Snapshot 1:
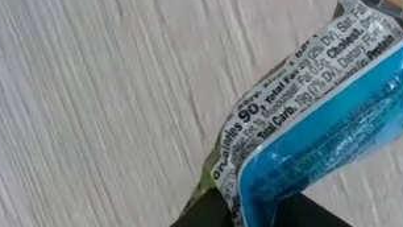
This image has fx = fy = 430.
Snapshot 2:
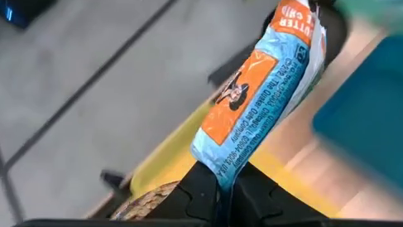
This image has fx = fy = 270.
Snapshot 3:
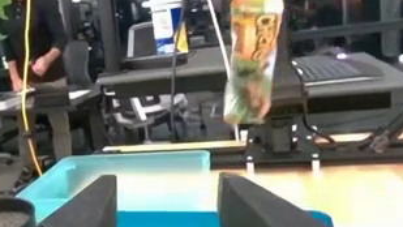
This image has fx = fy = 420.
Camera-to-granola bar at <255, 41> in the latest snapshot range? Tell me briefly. 255 mm.
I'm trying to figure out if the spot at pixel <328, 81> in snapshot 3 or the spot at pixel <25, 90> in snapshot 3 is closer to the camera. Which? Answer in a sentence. That's the spot at pixel <328, 81> in snapshot 3.
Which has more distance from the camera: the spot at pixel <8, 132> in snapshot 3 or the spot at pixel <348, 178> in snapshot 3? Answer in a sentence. That's the spot at pixel <8, 132> in snapshot 3.
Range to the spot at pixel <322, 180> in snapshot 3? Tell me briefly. Approximately 743 mm.
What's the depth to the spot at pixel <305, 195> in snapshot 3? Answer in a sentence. I'd say 694 mm.
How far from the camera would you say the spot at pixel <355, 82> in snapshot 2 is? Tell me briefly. Roughly 448 mm from the viewpoint.
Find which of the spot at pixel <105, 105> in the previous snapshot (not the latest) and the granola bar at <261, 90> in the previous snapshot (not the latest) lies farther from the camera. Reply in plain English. The spot at pixel <105, 105> in the previous snapshot (not the latest), I'd say.
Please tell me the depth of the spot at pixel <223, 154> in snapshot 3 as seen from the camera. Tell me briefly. Roughly 852 mm.
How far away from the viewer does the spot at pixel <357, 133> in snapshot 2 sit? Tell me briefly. Roughly 434 mm from the viewpoint.
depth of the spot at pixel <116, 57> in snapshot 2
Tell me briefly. 1858 mm.
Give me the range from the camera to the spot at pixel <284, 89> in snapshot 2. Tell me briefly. Maybe 84 mm.
